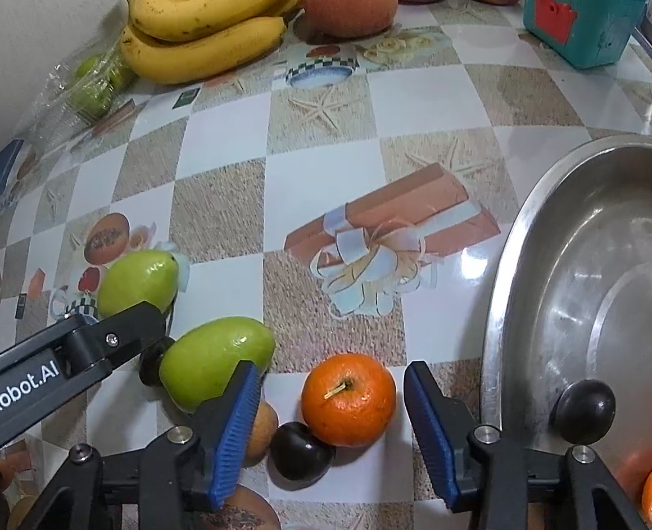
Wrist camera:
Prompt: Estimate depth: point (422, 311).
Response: 5.8 in

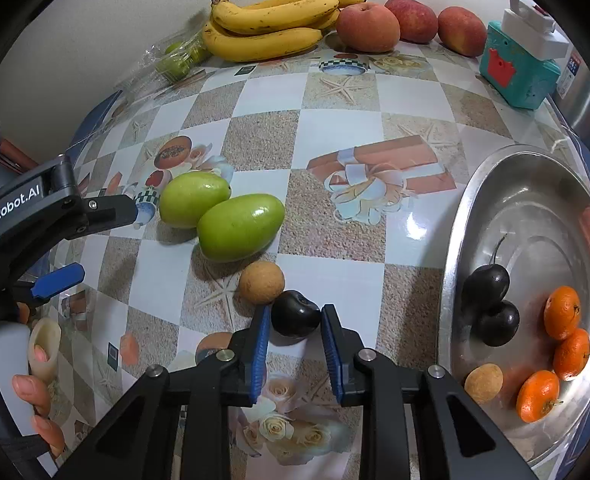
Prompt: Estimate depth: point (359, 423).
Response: 4.1 in

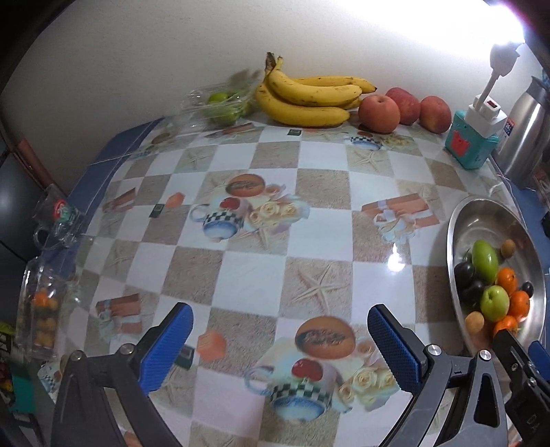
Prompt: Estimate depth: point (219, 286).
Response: 8.0 in

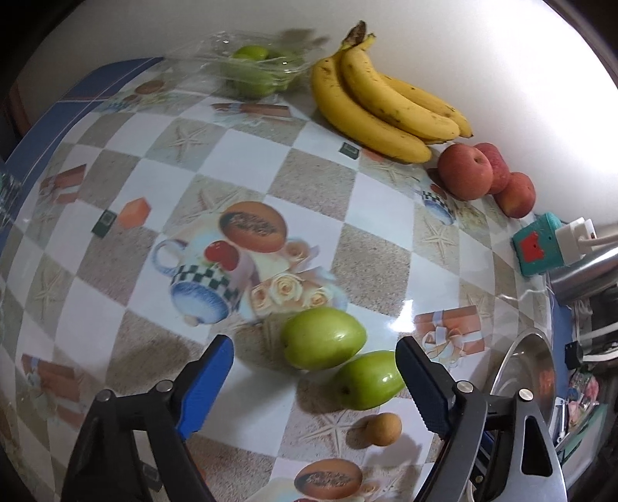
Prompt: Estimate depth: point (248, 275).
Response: 6.3 in

